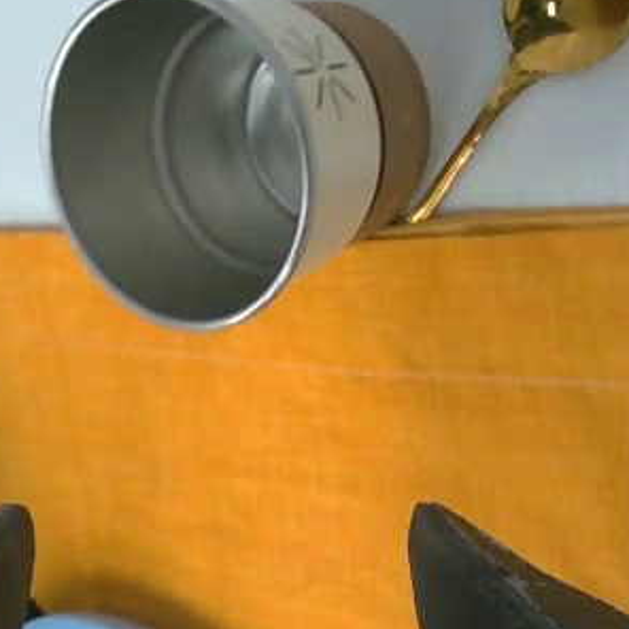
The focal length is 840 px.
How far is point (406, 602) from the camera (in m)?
0.299
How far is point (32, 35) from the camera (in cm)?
29.7
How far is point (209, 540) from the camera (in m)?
0.346
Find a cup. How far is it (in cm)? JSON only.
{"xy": [228, 139], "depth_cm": 24.7}
